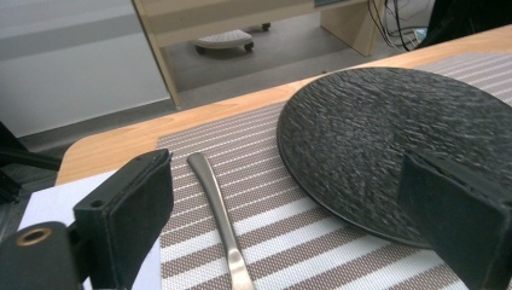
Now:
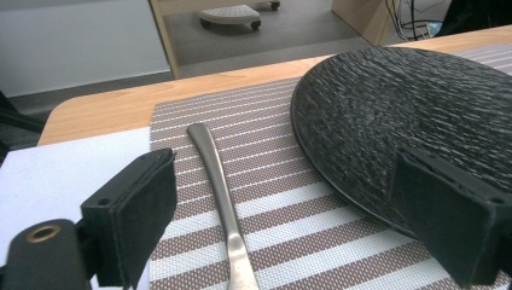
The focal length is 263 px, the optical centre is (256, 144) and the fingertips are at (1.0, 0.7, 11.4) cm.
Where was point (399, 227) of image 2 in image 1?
[375, 232]
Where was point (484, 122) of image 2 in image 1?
[451, 130]
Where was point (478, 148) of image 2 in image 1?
[446, 153]
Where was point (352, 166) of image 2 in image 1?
[333, 180]
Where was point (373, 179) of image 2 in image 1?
[352, 190]
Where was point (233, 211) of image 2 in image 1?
[231, 229]
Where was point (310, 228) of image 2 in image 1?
[300, 239]
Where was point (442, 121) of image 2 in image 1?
[414, 131]
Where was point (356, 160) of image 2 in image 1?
[337, 174]
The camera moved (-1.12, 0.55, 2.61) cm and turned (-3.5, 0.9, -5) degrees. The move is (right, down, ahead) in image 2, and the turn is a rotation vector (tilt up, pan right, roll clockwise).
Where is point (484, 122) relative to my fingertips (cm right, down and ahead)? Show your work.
Match in image 1: (451, 130)
Lens distortion: small
Without the rotation = (451, 130) rotated by (3.5, -0.9, 5) degrees = (446, 131)
Shift in x = 446 - 484 = -38 px
Pixels from centre = 446 - 256 = 190 px
Depth = (focal length × move right - pixels from centre × move ahead) / shift = (263 × (-1.12) - 190 × 2.61) / (-38) = (-294.56 - 495.9) / (-38) = -790.46 / (-38) = 20.8 cm
Right of the camera ≈ 18.3 cm
Down from the camera ≈ -1.8 cm
From the fingertips = (right, down, depth) - fingertips = (18.3, -1.8, 20.8) - (1.0, 0.7, 11.4) = (17.3, -2.5, 9.4) cm
Between the fingers? no
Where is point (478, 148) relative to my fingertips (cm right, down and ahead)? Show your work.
Match in image 1: (446, 153)
Lens distortion: small
Without the rotation = (446, 153) rotated by (3.5, -0.9, 5) degrees = (439, 153)
Shift in x = 439 - 478 = -39 px
Pixels from centre = 439 - 256 = 183 px
Depth = (focal length × move right - pixels from centre × move ahead) / shift = (263 × (-1.12) - 183 × 2.61) / (-39) = (-294.56 - 477.63) / (-39) = -772.19 / (-39) = 19.8 cm
Right of the camera ≈ 16.9 cm
Down from the camera ≈ 0.2 cm
From the fingertips = (right, down, depth) - fingertips = (16.9, 0.2, 19.8) - (1.0, 0.7, 11.4) = (15.9, -0.5, 8.4) cm
Between the fingers? no
